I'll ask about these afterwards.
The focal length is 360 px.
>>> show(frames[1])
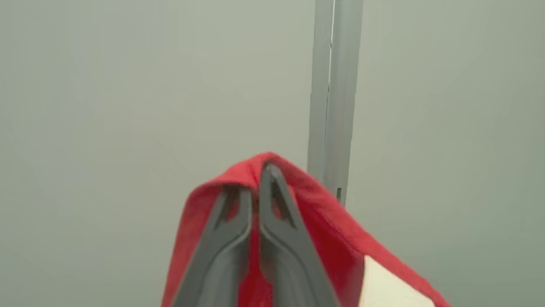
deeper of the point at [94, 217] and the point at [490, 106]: The point at [490, 106]
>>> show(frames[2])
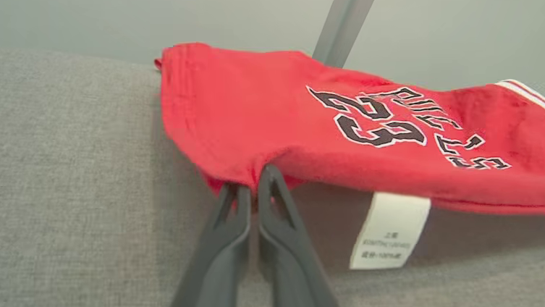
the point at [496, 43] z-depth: 77 cm
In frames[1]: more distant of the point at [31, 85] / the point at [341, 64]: The point at [341, 64]
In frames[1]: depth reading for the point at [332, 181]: 57 cm
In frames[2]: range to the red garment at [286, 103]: 29 cm
